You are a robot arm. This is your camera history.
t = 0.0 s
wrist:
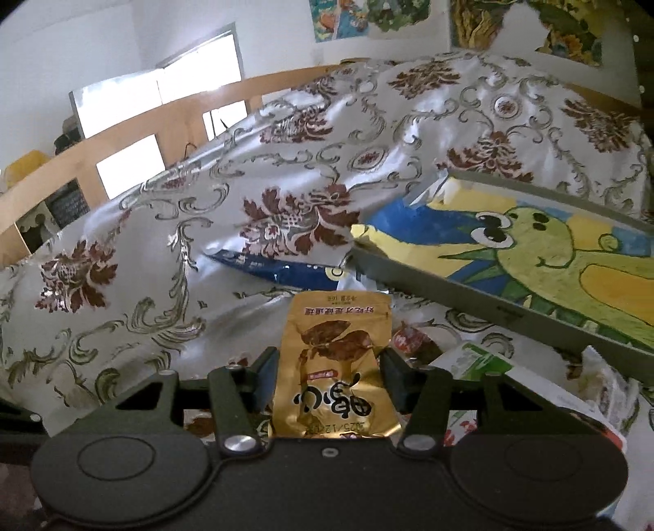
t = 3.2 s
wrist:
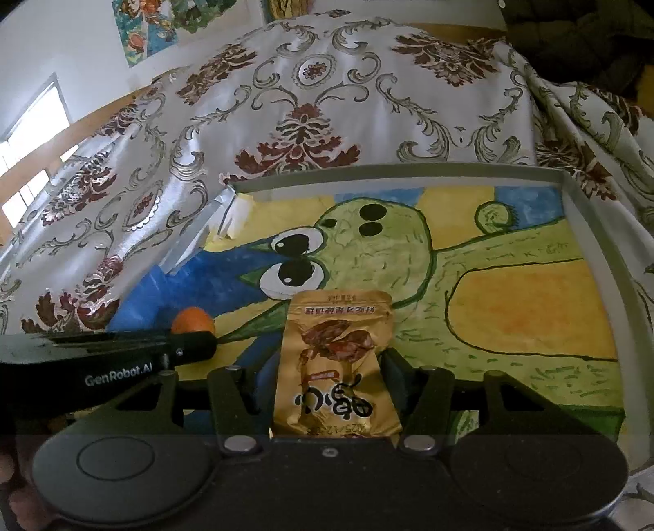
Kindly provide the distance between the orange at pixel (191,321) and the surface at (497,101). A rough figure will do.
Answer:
distance from the orange at pixel (191,321) to the surface at (497,101) is roughly 424 mm
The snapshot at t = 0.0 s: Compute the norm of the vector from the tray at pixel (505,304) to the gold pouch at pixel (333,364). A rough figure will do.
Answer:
From the tray at pixel (505,304) to the gold pouch at pixel (333,364) it is 158 mm.
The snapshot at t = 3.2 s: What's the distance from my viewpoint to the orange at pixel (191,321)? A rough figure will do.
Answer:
Relative to the camera, the orange at pixel (191,321) sits at a depth of 184 mm.
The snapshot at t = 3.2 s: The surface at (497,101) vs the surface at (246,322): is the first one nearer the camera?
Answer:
no
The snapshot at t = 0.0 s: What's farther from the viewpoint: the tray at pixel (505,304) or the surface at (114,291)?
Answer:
As for the tray at pixel (505,304) and the surface at (114,291), the farther away is the surface at (114,291).
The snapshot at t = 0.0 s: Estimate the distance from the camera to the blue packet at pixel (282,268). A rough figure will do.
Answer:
Looking through the camera, the blue packet at pixel (282,268) is about 297 mm away.
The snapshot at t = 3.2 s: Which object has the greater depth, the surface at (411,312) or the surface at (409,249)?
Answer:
Of the surface at (411,312) and the surface at (409,249), the camera is farther from the surface at (409,249).
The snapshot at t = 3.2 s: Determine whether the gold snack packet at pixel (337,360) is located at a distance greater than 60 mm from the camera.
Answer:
yes
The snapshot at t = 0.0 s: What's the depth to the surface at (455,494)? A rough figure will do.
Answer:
The surface at (455,494) is at a depth of 41 mm.
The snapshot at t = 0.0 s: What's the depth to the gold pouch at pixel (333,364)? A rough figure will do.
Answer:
The photo places the gold pouch at pixel (333,364) at a depth of 138 mm.
